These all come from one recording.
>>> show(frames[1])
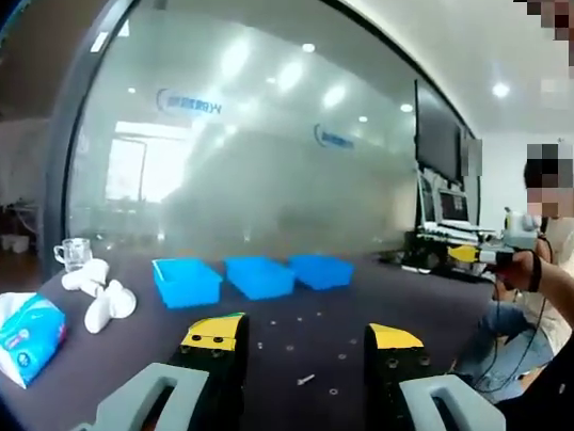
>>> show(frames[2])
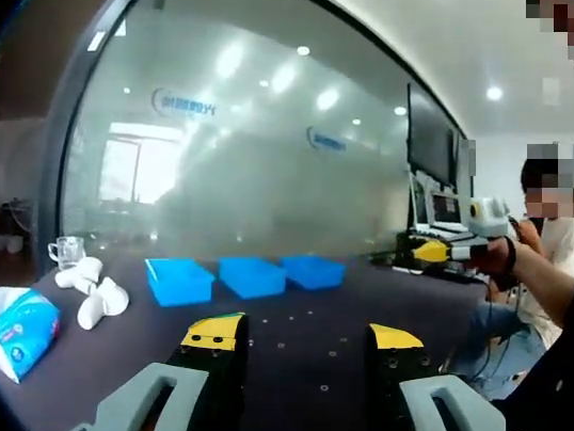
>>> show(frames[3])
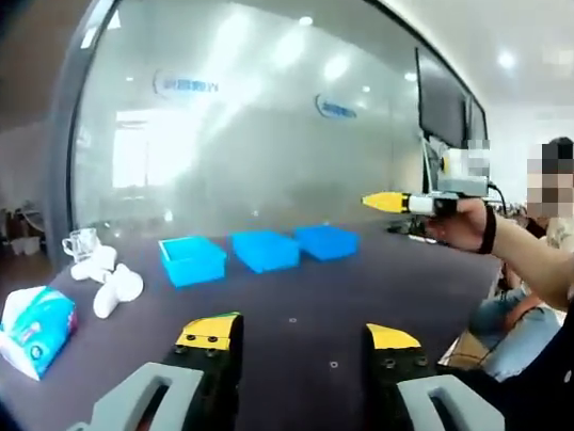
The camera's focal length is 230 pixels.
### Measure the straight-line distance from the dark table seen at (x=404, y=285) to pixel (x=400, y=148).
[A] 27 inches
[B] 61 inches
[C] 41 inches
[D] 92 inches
C

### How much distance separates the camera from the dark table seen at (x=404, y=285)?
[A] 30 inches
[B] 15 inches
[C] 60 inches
B

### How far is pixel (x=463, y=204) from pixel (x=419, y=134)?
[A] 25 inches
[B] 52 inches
B

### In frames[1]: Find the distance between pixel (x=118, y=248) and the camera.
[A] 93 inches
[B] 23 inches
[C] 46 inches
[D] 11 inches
B

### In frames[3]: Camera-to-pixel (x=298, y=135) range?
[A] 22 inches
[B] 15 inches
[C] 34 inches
C

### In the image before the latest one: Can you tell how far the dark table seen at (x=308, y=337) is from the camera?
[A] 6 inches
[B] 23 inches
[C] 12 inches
C

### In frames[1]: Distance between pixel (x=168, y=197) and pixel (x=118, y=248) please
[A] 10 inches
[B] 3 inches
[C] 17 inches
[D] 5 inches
A

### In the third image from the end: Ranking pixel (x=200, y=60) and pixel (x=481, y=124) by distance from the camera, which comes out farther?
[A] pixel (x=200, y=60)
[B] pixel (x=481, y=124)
B

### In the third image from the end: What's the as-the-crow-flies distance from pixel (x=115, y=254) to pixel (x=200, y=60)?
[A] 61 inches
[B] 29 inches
B

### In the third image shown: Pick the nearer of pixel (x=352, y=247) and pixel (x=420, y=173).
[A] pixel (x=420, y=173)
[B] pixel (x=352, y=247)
B

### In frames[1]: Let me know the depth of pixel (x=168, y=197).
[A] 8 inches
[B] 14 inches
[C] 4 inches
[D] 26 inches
D

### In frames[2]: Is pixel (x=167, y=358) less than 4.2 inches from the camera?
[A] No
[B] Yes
A

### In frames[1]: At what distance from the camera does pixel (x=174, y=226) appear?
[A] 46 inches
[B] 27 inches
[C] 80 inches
B

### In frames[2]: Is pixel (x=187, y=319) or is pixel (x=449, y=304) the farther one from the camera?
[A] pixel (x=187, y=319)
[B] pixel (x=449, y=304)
B

